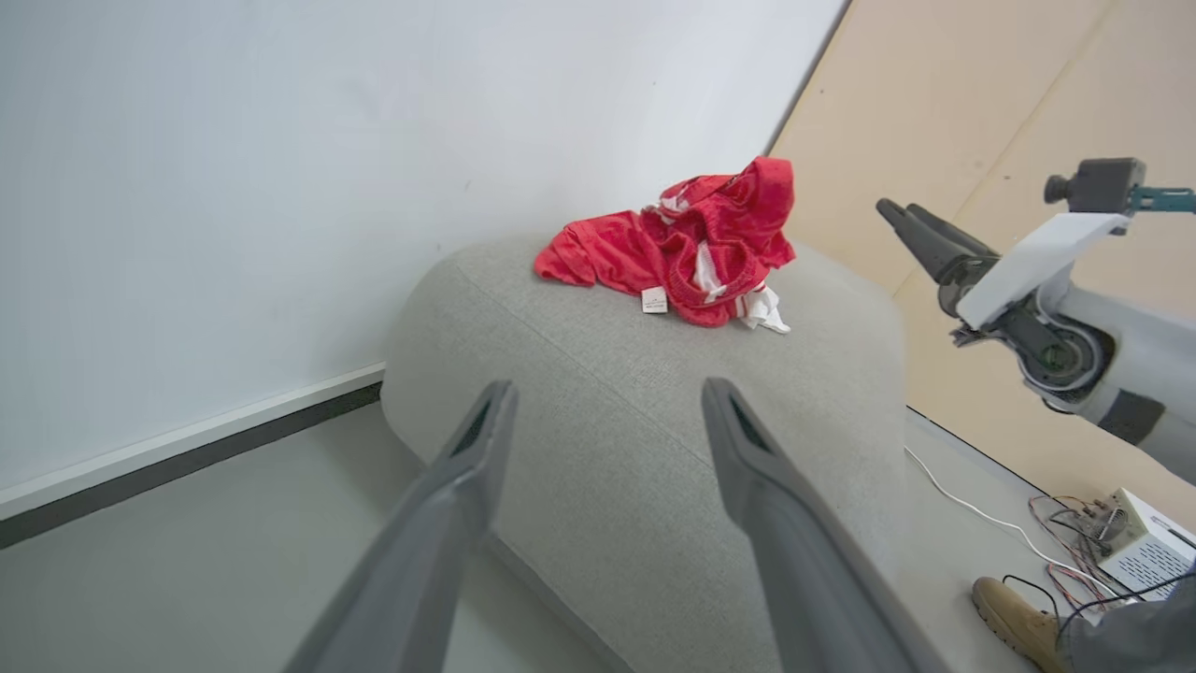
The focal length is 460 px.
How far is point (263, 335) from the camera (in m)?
0.51
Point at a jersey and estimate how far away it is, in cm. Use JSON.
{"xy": [692, 248], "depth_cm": 47.4}
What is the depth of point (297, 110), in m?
0.40
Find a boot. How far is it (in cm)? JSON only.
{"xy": [1015, 607], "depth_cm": 76.6}
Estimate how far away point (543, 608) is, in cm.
55.8
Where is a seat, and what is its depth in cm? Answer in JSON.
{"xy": [635, 402], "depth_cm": 40.2}
